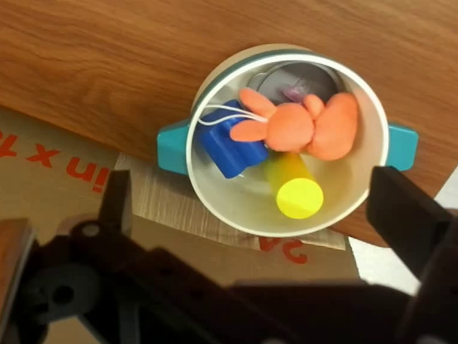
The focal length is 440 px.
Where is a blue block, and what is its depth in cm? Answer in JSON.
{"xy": [229, 146], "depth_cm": 29.8}
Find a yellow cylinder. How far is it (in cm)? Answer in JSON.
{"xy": [299, 199], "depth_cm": 27.8}
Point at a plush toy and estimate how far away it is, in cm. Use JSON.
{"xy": [292, 129], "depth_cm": 28.8}
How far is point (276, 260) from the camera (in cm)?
34.3
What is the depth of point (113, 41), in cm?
32.0
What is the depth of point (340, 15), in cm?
30.5
